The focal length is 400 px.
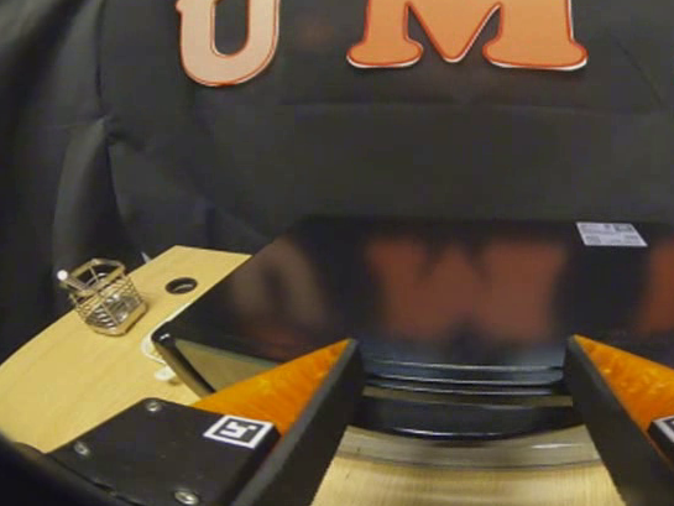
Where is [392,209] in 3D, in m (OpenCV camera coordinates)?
(0.084, -0.076, 0.613)

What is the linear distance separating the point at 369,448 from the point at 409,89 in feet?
1.57

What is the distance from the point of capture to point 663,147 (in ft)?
1.29

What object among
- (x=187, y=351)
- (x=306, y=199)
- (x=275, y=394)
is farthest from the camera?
(x=306, y=199)

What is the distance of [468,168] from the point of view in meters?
0.53

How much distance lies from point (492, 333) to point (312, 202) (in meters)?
0.52

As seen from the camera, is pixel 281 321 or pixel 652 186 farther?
pixel 652 186

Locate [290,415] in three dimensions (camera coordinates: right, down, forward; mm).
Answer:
(-17, 54, 111)

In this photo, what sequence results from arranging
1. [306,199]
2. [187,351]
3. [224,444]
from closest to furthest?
[224,444], [187,351], [306,199]

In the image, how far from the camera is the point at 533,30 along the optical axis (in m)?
0.38

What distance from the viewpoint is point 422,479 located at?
0.878 ft

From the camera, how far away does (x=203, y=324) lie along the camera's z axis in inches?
8.68

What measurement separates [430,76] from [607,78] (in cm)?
23.5

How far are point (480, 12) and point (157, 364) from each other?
2.069 feet

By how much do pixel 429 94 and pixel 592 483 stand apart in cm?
52.8

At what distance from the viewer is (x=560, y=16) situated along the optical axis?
0.36 meters

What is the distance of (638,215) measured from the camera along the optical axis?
1.504ft

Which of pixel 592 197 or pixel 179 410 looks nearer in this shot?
pixel 179 410

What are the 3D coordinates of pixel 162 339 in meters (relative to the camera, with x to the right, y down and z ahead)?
(-0.105, 0.058, 0.216)

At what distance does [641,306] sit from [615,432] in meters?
0.13

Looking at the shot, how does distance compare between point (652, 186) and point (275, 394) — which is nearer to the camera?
point (275, 394)

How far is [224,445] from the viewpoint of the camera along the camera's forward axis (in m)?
0.09

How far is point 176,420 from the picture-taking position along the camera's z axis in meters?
0.10
